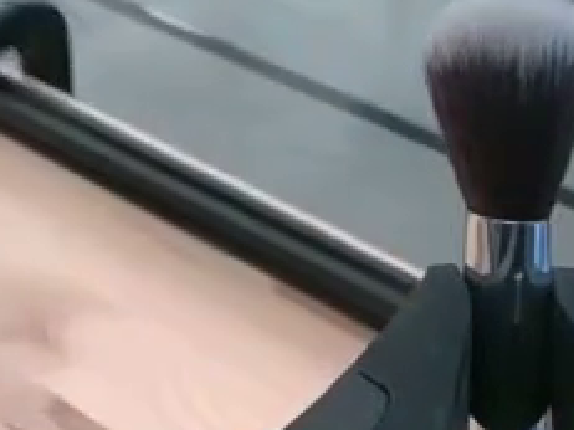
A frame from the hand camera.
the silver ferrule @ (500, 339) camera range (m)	0.1
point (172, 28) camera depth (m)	2.3
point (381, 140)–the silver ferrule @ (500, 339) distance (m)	1.9
